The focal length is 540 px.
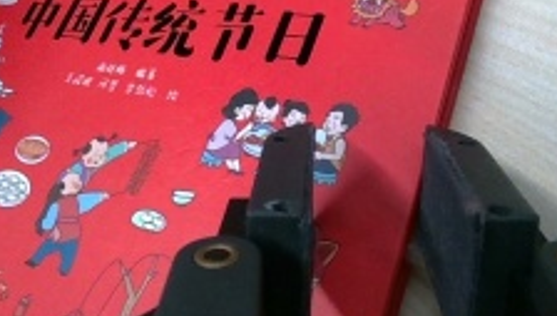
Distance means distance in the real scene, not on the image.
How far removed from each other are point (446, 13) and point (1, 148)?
0.128 meters

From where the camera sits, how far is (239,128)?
0.395 ft

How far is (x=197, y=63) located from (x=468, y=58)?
67mm

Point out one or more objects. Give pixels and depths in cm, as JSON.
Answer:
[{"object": "red cover", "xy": [162, 18], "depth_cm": 15.7}]

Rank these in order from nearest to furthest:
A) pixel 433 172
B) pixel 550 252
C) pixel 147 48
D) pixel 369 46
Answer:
1. pixel 550 252
2. pixel 433 172
3. pixel 369 46
4. pixel 147 48

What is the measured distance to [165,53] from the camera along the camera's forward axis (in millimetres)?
148

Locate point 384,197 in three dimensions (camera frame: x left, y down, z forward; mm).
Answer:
(-19, 7, 96)

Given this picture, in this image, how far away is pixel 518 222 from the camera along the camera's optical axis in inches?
2.61

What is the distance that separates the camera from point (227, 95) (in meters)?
0.128

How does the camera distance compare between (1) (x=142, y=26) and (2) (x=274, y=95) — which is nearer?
(2) (x=274, y=95)

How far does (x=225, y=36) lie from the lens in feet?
0.461

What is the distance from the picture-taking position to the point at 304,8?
13.3 cm

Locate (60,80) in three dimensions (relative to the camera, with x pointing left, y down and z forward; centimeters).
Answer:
(6.4, -2.3, 16.4)

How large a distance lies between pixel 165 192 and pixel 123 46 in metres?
0.058

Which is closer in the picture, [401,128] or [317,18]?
[401,128]

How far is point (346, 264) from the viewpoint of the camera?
0.094 metres

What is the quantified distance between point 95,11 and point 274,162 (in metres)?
0.112

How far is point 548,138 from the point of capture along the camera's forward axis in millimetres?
109
